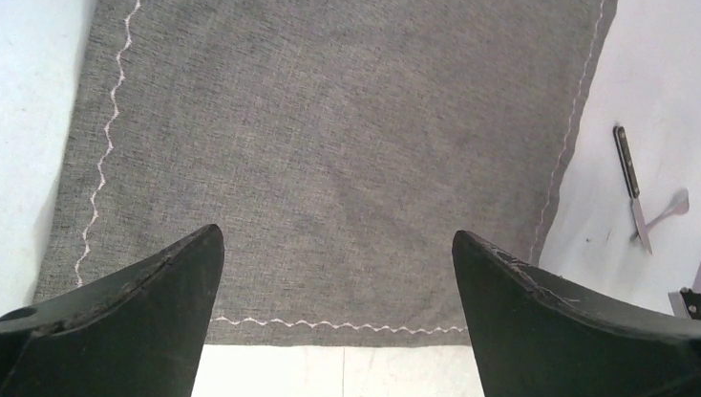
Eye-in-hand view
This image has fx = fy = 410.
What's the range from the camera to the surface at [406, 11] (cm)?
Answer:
34.4
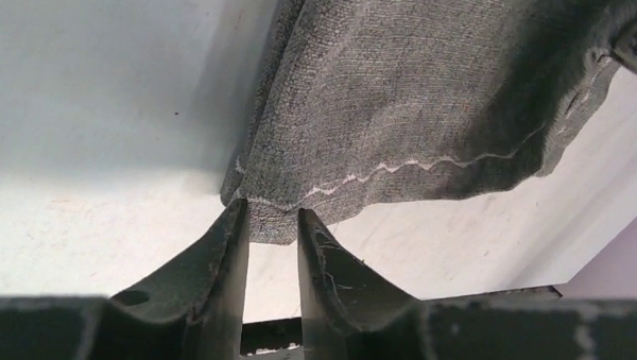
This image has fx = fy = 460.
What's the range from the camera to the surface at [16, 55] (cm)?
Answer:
9.5
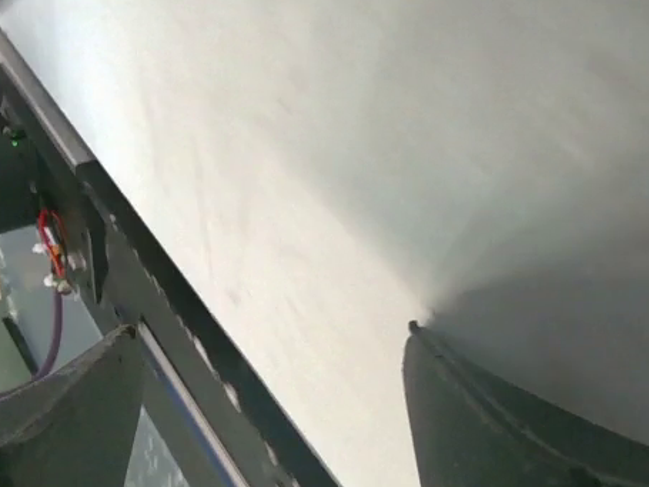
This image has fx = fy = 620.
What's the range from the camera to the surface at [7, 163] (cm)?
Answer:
38.0
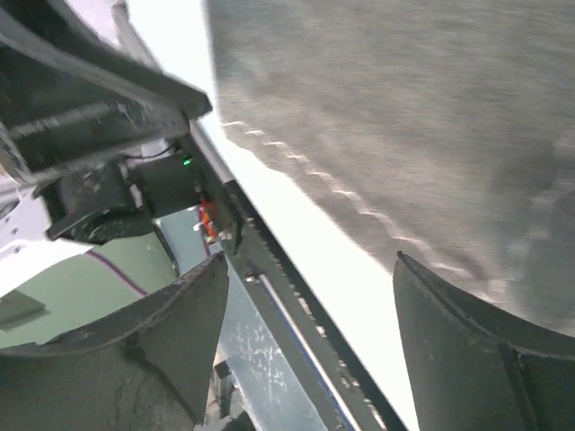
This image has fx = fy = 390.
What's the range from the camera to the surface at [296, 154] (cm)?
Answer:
22.9
